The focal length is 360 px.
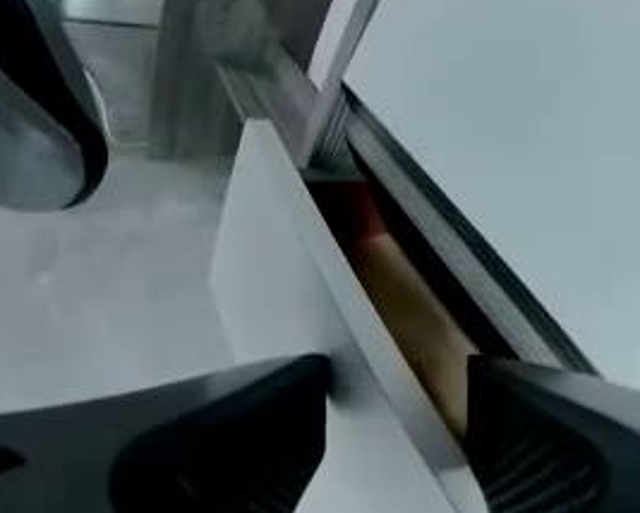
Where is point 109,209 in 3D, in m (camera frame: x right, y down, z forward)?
(-0.439, -0.082, 0.724)

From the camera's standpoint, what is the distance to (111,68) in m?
0.708

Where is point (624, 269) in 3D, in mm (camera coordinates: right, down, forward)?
(71, 6, 67)

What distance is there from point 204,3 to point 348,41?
2.118ft

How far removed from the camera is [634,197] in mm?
62

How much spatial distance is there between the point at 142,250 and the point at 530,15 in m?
0.740

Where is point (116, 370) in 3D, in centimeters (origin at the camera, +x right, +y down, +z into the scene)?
(-31.7, 18.1, 55.0)

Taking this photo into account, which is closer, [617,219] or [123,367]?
[617,219]

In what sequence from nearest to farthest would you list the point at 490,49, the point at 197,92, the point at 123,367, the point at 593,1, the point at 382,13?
1. the point at 593,1
2. the point at 490,49
3. the point at 382,13
4. the point at 123,367
5. the point at 197,92

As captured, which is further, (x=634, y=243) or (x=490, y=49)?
(x=490, y=49)

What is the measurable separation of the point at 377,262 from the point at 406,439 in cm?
12.9

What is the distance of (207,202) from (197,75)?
27.8 centimetres

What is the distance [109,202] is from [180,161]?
20.6cm

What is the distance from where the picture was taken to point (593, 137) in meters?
0.067

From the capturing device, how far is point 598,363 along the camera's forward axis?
77mm

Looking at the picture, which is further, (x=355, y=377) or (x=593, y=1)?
(x=355, y=377)

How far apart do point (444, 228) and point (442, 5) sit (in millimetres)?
81

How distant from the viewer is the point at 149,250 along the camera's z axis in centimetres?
69.9

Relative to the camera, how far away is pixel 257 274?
0.149 meters

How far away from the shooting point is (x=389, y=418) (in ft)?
0.317

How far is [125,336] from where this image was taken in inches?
23.11

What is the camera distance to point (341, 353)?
0.111 metres

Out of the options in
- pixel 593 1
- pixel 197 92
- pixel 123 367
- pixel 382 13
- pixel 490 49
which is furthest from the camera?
pixel 197 92
